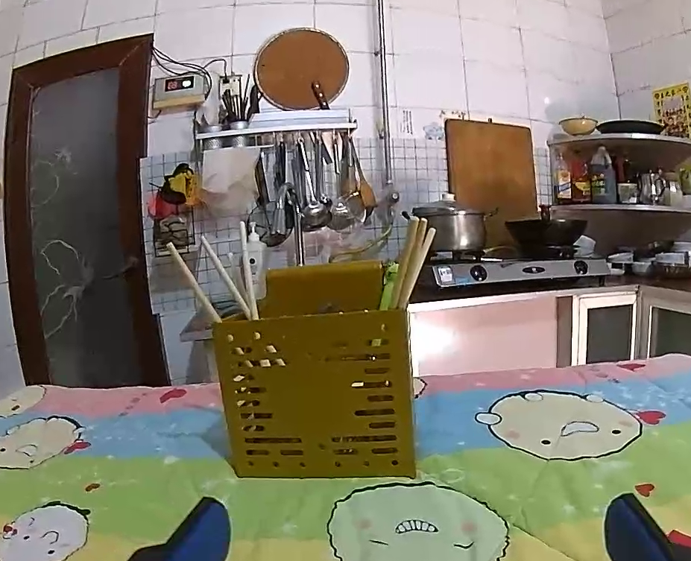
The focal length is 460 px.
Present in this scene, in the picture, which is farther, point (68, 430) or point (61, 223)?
point (61, 223)

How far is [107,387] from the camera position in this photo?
162.7 centimetres

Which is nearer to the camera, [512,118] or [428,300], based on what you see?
[428,300]

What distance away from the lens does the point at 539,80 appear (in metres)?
1.942

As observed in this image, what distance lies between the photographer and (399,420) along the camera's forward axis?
0.327 metres

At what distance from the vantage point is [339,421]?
334 mm

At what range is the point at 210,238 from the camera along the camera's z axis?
1.674 meters

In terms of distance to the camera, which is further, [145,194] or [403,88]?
[403,88]

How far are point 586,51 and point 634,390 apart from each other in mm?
2312

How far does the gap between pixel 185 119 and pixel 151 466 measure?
1.545 m

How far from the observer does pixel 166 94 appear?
156.1 centimetres

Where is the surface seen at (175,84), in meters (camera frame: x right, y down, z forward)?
(-0.660, -0.763, 1.563)

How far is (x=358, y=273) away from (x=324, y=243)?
132.8 cm

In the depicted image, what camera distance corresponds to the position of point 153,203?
1607mm

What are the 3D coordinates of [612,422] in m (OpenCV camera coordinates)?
(0.234, 0.120, 0.340)

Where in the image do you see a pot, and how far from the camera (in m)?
[458,229], 1.454 m

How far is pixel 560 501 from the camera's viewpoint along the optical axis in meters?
0.250

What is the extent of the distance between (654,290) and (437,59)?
4.264 ft
